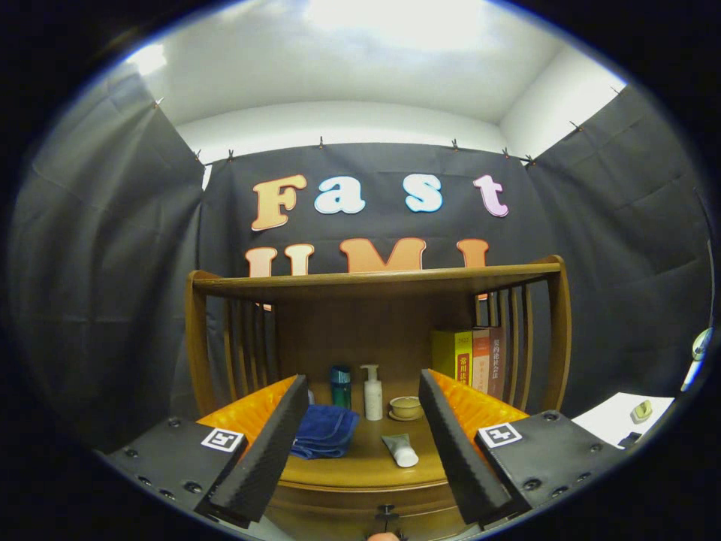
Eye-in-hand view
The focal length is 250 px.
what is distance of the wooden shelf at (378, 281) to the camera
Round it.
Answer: Somewhere near 0.30 m.
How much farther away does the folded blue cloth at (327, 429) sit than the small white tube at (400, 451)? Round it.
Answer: About 0.05 m.
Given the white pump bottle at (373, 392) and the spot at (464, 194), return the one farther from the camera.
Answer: The farther one is the spot at (464, 194).
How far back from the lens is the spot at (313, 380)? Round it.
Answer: That's 0.59 m.
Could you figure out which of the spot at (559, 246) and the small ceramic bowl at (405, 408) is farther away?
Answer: The spot at (559, 246), I'd say.
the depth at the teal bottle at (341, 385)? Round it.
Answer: The depth is 0.54 m.
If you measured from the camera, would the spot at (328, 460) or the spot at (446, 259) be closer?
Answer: Closer: the spot at (328, 460)
